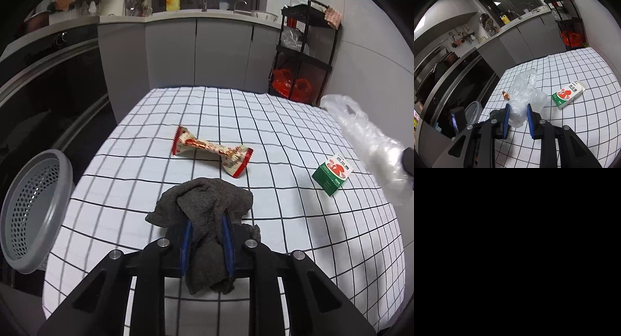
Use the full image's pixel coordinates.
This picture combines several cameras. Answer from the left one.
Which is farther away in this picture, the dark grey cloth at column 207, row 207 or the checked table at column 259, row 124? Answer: the checked table
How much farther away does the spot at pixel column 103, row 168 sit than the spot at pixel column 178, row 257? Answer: ~145 mm
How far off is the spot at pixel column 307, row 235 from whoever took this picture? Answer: ~162 mm
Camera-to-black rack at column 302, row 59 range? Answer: ~486 mm
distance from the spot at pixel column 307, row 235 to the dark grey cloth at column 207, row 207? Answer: ~148 mm
